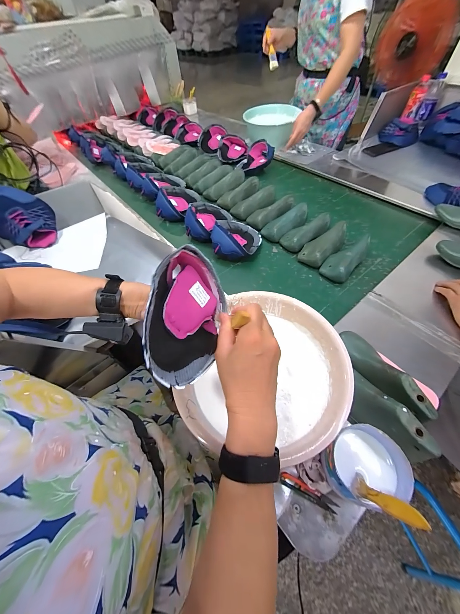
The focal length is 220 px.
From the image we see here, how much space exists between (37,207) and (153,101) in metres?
1.717

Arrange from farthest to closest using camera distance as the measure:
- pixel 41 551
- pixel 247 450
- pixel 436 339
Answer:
1. pixel 436 339
2. pixel 247 450
3. pixel 41 551

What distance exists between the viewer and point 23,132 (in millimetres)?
879

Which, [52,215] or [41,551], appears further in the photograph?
[52,215]

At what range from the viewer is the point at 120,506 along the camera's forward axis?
216mm

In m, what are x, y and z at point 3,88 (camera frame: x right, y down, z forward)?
(-1.303, -1.254, 1.288)

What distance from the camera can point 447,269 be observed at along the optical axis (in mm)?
681

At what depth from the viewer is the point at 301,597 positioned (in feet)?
2.516

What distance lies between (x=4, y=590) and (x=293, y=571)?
1.107 metres

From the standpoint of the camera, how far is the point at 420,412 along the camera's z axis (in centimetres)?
38.3

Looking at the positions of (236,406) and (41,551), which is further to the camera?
(236,406)

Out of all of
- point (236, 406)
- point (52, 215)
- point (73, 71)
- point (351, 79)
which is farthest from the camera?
point (73, 71)

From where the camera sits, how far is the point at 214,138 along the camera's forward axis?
53.09 inches

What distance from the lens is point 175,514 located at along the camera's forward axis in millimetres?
350

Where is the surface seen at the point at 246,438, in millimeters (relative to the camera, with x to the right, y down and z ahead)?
(16, 129, 220)

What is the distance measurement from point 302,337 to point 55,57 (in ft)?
6.980

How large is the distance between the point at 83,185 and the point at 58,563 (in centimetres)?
106.3

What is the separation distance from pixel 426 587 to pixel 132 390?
120.7cm

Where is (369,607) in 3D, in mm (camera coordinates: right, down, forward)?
(470, 1016, 758)

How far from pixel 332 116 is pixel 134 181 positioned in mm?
1103

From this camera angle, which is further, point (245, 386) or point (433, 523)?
point (433, 523)

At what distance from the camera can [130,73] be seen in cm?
159.5

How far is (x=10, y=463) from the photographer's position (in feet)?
0.557
